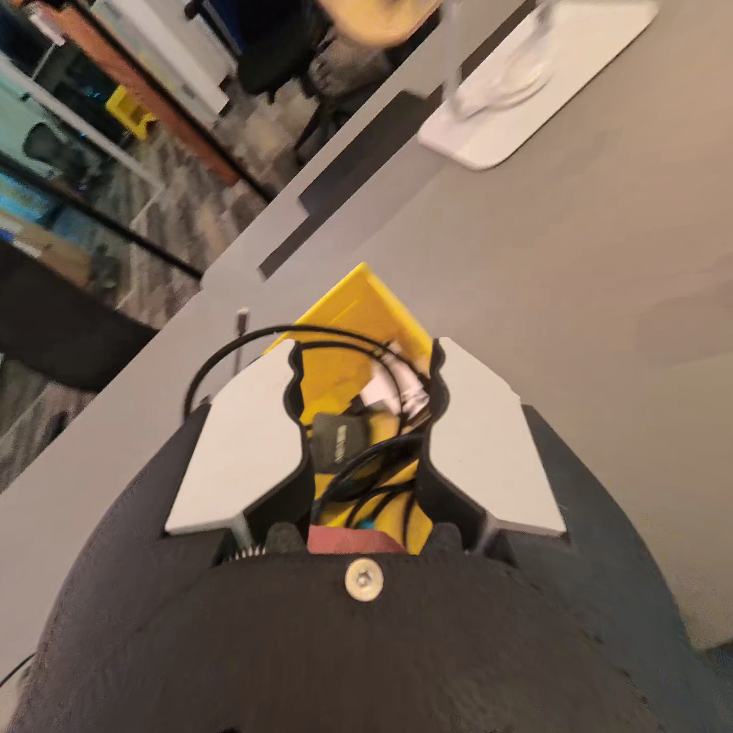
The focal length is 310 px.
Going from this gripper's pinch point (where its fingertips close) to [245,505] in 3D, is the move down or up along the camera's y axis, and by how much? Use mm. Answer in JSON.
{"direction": "down", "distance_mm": 39}

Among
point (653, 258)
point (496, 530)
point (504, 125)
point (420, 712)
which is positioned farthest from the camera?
point (504, 125)

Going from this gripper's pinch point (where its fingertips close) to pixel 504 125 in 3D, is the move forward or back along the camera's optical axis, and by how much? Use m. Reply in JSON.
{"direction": "forward", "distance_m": 0.230}

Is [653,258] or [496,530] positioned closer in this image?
[496,530]

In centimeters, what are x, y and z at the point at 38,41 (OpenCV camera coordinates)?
(-446.7, -442.6, 419.2)

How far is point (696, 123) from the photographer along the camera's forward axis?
0.884 ft

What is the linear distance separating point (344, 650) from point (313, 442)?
265 mm

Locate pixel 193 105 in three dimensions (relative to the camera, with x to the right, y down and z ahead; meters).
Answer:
(-1.768, -2.669, 3.141)

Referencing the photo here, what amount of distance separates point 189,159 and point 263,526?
4330 millimetres

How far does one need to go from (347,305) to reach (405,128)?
36.6 centimetres

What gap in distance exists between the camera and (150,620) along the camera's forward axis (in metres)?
0.045

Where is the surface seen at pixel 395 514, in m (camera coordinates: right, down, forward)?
(0.027, 0.139, 0.287)

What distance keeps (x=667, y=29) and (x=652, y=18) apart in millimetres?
25

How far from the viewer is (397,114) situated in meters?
0.497

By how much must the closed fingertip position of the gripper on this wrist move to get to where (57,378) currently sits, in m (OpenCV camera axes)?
(-0.989, 0.048, 0.840)

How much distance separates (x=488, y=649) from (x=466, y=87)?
0.587 metres

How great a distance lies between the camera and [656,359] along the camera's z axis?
0.753 feet

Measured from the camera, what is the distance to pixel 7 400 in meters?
3.713

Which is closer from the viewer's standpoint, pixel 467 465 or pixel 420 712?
pixel 420 712

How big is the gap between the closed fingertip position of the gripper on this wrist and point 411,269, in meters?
0.264

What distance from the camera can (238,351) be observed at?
507 millimetres

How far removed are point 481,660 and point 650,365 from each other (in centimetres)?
27.6

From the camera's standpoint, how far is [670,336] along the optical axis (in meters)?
0.230

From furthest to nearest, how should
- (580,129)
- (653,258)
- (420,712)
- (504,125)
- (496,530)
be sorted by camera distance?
(504,125), (580,129), (653,258), (496,530), (420,712)

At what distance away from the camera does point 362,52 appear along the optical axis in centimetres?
208.0

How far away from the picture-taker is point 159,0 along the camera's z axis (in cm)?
262.4
